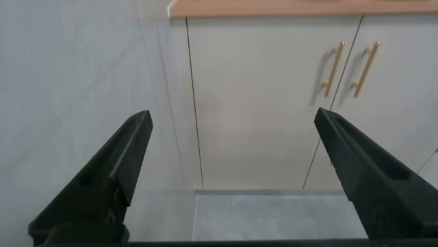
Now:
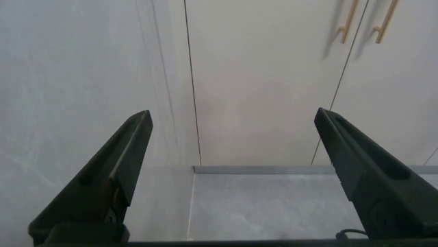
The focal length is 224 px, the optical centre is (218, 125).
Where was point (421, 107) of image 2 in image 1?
[398, 143]
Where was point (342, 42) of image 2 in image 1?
[325, 96]
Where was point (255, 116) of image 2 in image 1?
[251, 150]
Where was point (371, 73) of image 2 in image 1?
[353, 117]
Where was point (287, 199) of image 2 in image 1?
[281, 219]
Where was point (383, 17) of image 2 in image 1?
[360, 75]
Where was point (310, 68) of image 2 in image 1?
[299, 114]
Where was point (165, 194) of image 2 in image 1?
[175, 227]
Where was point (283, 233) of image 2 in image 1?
out of view
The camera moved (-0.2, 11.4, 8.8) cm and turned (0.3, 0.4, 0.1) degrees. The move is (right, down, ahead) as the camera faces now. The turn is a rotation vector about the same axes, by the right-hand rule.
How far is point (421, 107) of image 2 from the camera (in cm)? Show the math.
In image 1: (398, 143)
Lens distortion: too large to triangulate
Depth ~ 63.7 cm
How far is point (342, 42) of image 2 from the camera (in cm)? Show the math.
In image 1: (325, 96)
Lens distortion: small
Without the rotation = (325, 96) rotated by (-0.3, -0.4, -0.1) degrees = (323, 97)
Parallax in y = 97 - 42 = 55 px
Pixels from centre = 97 - 125 = -28 px
Depth = (focal length * move down - pixels from centre * move ahead) / parallax = (224 * 11.4 - (-28) * 8.8) / 55 = (2553.6 - (-246.4)) / 55 = 2800 / 55 = 50.9 cm
